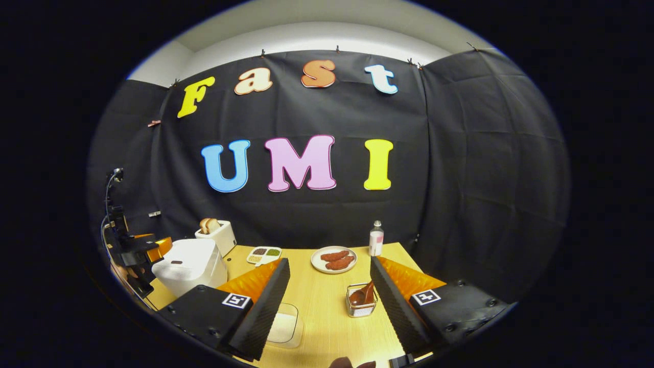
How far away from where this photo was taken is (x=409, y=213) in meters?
0.908

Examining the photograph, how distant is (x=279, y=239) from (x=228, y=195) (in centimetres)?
41.7

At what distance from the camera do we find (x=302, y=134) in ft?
2.602

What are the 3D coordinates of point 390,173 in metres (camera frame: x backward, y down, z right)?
(-0.862, -0.089, 0.349)

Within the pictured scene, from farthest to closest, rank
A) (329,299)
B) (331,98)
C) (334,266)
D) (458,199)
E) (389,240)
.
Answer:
(389,240) → (331,98) → (458,199) → (334,266) → (329,299)

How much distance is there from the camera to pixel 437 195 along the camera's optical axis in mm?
821

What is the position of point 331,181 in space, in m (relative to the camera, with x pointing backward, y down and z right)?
(-0.841, -0.034, 0.020)

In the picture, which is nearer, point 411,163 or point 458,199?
point 458,199

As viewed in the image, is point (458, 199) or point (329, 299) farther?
point (458, 199)

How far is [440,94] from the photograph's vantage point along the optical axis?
2.278 ft

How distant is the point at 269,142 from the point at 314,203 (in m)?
0.436

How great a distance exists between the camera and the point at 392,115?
831mm

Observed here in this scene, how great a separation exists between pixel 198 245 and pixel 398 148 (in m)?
1.105

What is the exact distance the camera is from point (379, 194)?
2.860ft

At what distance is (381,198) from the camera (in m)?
0.876

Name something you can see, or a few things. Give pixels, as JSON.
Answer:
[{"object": "wire chopstick holder", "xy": [361, 304]}]

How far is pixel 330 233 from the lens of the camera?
881 mm

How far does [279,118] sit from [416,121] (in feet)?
2.677
